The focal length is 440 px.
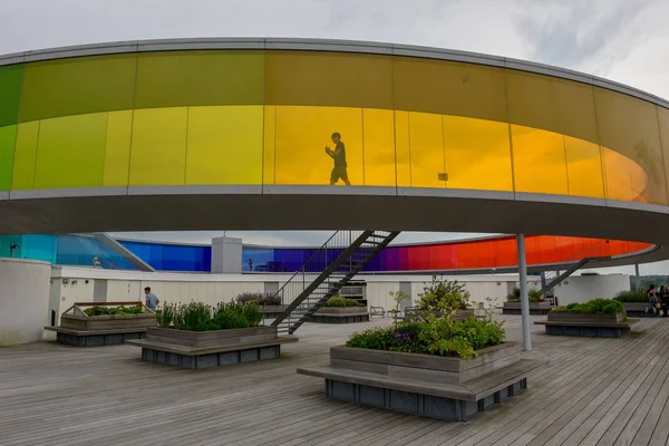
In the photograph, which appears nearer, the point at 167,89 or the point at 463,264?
the point at 167,89

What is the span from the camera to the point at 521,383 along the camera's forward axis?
27.6 feet

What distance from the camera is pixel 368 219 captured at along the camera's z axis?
37.5ft

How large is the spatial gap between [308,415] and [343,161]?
5.34m

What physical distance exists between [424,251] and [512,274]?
9035 mm

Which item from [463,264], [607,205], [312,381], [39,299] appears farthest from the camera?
[463,264]

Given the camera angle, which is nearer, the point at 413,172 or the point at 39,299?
the point at 413,172

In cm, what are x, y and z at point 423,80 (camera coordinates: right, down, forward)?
(206, -331, 1033)

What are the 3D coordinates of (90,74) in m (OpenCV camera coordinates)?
(-5.58, -3.41, 10.17)

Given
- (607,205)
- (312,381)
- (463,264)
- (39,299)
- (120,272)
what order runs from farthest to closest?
1. (463,264)
2. (120,272)
3. (39,299)
4. (607,205)
5. (312,381)

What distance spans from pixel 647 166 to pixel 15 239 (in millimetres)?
20895

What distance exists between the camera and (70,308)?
54.9 ft

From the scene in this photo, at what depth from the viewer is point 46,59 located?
10.3 metres

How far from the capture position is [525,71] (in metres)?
11.0

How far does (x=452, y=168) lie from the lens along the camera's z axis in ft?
33.7

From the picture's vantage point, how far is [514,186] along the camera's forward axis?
1055cm

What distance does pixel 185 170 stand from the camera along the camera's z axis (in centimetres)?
962

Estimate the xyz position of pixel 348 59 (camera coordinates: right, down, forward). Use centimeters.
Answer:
(32, -373, 1013)

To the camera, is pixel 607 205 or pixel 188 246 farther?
pixel 188 246

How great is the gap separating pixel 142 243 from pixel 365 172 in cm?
3417

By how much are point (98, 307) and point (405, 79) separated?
46.9 ft

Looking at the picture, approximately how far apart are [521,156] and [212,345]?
8.95 metres

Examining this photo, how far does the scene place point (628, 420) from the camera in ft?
21.2
